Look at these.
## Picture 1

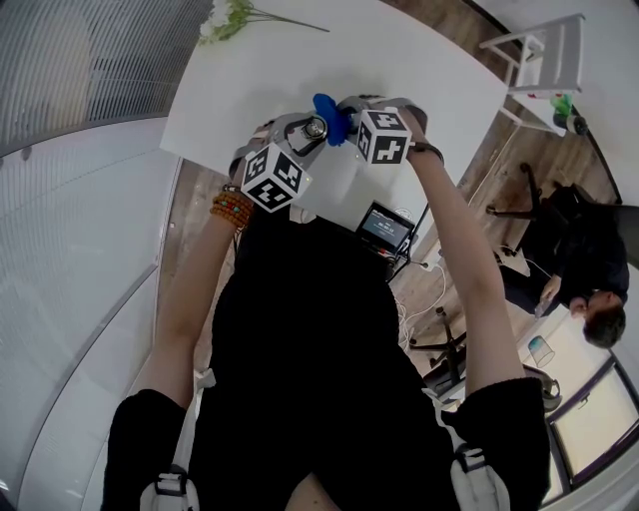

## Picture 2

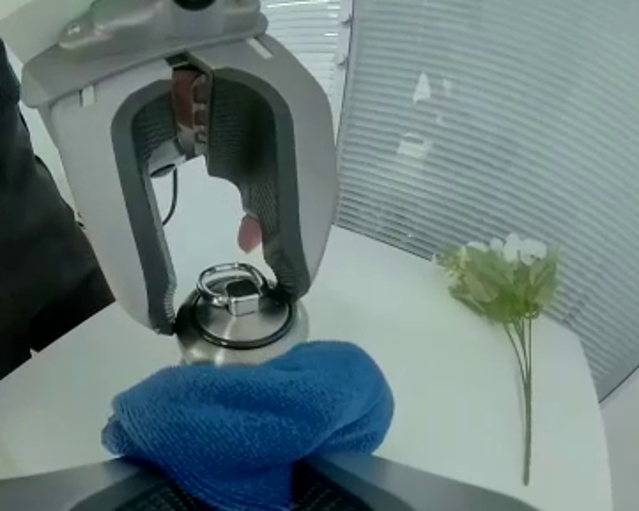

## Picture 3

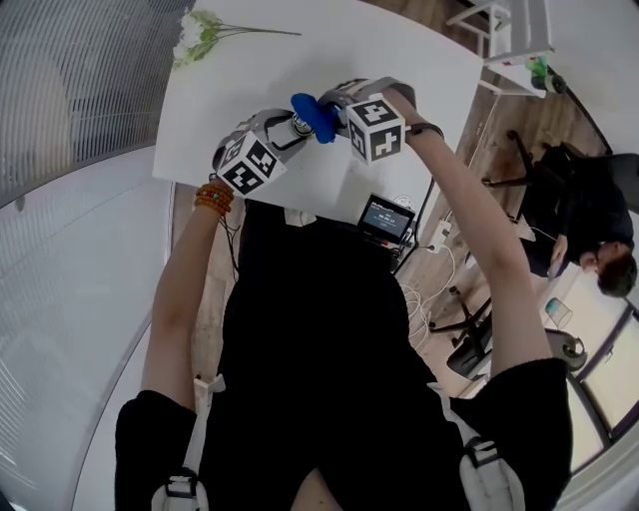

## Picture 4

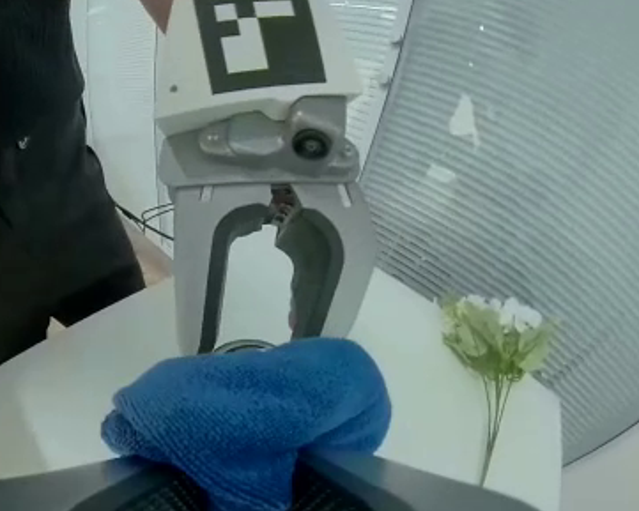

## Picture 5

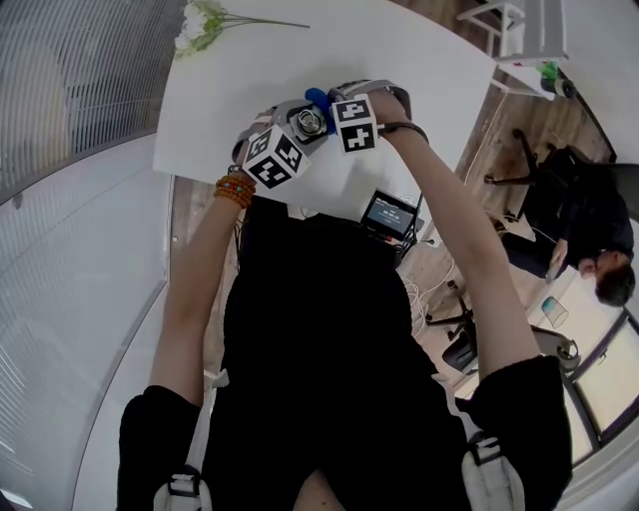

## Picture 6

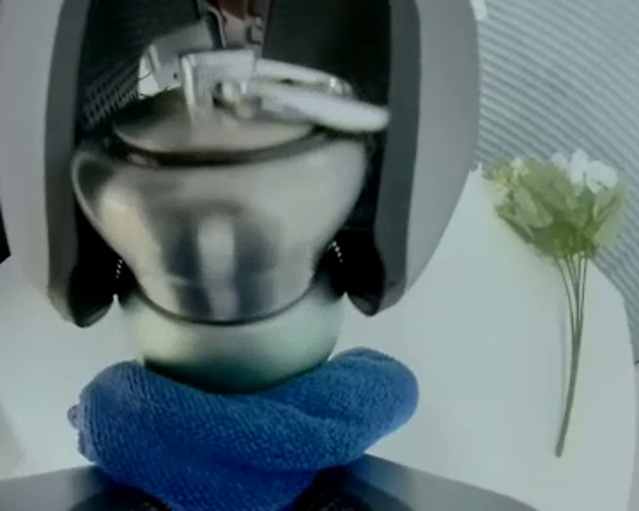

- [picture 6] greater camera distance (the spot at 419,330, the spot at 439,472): The spot at 419,330.
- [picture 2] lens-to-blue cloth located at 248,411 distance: 3 in.
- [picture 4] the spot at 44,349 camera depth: 7 in.
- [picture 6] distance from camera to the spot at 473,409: 6 in.
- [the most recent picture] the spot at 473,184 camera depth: 14 in.
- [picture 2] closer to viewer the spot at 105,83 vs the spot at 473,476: The spot at 105,83.
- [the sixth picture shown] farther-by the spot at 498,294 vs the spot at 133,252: 7 in.
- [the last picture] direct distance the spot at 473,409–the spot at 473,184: 11 in.
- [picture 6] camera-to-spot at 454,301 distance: 8 in.
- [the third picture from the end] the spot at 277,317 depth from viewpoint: 13 in.
